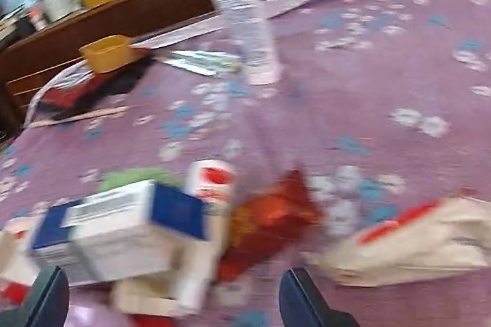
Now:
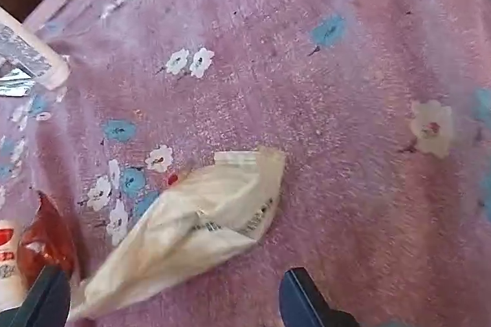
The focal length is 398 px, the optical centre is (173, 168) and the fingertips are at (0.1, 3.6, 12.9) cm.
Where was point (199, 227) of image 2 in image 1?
[459, 239]
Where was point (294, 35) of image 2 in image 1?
out of view
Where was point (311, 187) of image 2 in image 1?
out of view
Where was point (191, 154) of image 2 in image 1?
[426, 190]
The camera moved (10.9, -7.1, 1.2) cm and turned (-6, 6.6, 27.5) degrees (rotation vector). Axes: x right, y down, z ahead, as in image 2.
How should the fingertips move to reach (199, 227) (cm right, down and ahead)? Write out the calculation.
Match in image 1: (459, 239)
Lens distortion: too large to triangulate
Depth ≈ 15.6 cm
Right of the camera = (x − centre x) × depth / focal length = (199 − 173) × 15.6 / 398 = 1.0 cm
Down from the camera = (y − centre y) × depth / focal length = (227 − 168) × 15.6 / 398 = 2.3 cm
From the fingertips = (right, down, depth) − fingertips = (1.0, 2.3, 15.6) − (0.1, 3.6, 12.9) = (0.9, -1.3, 2.7) cm
Between the fingers? no
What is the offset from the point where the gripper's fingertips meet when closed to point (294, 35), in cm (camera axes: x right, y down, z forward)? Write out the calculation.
Match in image 1: out of view, so can't triangulate
Depth ≈ 21.2 cm
Right of the camera ≈ 6.9 cm
Down from the camera ≈ -7.6 cm
From the fingertips = (right, down, depth) − fingertips = (6.9, -7.6, 21.2) − (0.1, 3.6, 12.9) = (6.8, -11.2, 8.3) cm
Between the fingers? no
